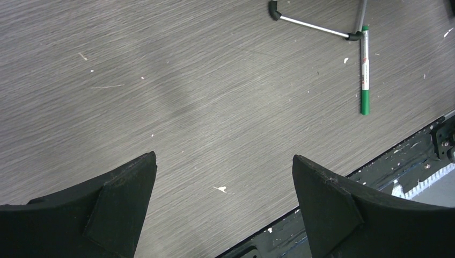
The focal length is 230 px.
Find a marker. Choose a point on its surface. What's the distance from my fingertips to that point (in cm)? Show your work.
Where the fingertips would meet: pixel (223, 158), depth ≈ 14.9 cm
Marker: pixel (365, 60), depth ≈ 37.2 cm
Ahead = object depth - fingertip depth = 37.2 - 14.9 = 22.3 cm
Right of the fingertips ≈ 22.6 cm
Down from the fingertips ≈ -13.1 cm
Straight-line distance = sqrt(ahead^2 + right^2 + down^2) = sqrt(22.3^2 + 22.6^2 + (-13.1)^2) = 34.3 cm
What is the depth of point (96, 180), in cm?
9.6
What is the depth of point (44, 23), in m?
0.246
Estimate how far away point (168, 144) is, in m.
0.309
